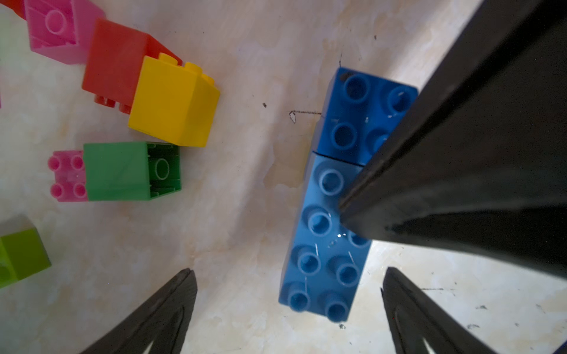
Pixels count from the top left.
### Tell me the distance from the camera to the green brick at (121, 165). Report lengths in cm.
11.3 cm

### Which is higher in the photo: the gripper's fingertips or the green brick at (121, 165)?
The green brick at (121, 165)

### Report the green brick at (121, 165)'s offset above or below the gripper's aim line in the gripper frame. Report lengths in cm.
Up by 3.9 cm

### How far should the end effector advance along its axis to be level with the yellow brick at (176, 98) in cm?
5.1 cm

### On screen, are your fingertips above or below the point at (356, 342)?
Above

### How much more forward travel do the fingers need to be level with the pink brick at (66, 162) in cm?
5.2 cm

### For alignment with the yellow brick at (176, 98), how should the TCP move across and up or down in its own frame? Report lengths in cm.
Left by 6.0 cm, then up by 7.1 cm

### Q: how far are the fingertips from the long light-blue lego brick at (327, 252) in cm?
2.9 cm

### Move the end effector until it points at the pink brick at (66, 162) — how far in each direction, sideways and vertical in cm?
Left by 14.0 cm, then up by 3.5 cm

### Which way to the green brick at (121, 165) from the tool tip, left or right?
Left

